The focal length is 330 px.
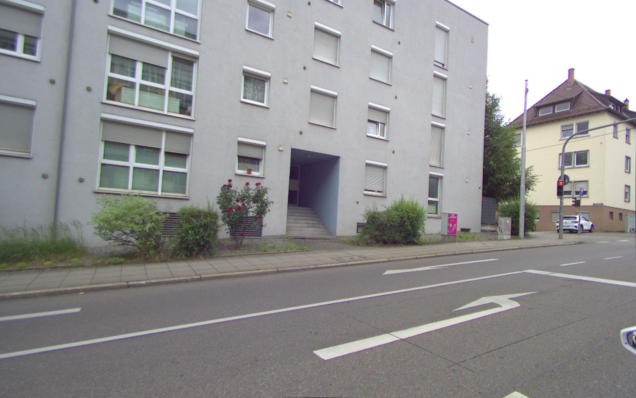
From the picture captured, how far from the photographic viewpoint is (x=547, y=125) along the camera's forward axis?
35271mm

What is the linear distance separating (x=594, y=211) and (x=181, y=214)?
123 feet

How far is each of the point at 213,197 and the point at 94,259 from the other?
14.6 feet

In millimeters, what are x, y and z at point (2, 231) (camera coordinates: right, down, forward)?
(-8873, 806, 9111)

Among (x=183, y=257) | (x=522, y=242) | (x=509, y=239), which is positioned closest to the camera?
(x=183, y=257)

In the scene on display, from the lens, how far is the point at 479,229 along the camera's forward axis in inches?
794

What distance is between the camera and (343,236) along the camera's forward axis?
48.5 ft

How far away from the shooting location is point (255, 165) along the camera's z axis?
43.2 feet

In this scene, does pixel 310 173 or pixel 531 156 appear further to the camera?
pixel 531 156

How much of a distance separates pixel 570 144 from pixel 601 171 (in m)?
3.81

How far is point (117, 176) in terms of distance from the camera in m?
10.8

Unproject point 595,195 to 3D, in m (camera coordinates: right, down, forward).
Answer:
(26.34, -0.53, 31.25)

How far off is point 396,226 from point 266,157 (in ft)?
19.3

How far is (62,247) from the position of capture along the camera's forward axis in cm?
851

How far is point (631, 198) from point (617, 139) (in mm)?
6905

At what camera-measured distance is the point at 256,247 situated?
10751 millimetres

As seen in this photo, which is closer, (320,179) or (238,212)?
(238,212)

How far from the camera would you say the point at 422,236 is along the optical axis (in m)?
14.1

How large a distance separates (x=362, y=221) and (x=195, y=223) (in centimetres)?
668

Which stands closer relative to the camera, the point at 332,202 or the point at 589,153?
the point at 332,202

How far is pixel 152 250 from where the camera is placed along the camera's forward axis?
906 centimetres

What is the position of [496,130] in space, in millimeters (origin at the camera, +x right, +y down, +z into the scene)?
(12160, -4659, 22485)

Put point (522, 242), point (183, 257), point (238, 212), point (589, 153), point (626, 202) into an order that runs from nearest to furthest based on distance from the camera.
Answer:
1. point (183, 257)
2. point (238, 212)
3. point (522, 242)
4. point (589, 153)
5. point (626, 202)
